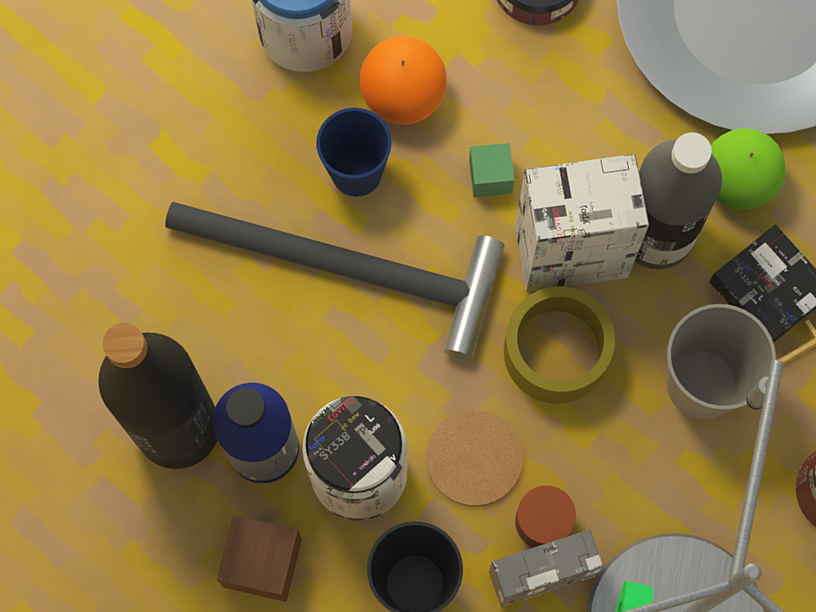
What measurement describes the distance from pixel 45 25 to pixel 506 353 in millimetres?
543

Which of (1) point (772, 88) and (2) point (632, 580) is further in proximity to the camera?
(1) point (772, 88)

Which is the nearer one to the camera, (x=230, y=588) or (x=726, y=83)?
(x=230, y=588)

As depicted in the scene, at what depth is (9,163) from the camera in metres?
1.636

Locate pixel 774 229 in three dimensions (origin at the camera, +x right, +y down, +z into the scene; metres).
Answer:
(0.330, -0.069, 1.587)

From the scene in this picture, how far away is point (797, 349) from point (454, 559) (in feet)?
1.235

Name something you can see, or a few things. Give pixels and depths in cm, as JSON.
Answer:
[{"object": "bottle", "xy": [256, 432], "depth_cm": 141.8}, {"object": "block", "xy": [492, 170], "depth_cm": 159.4}]

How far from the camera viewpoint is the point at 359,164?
163.0 centimetres

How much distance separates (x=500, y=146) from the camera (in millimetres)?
1600

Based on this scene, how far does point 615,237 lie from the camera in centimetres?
147.4

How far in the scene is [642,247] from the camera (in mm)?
1563

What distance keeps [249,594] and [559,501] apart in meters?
0.280

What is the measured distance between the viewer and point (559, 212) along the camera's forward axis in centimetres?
145.8

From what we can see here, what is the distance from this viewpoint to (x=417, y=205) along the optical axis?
5.325 feet

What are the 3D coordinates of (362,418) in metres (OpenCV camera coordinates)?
(-0.036, 0.091, 1.426)

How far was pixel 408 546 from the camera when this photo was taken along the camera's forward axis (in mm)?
1500

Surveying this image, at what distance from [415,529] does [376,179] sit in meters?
0.329
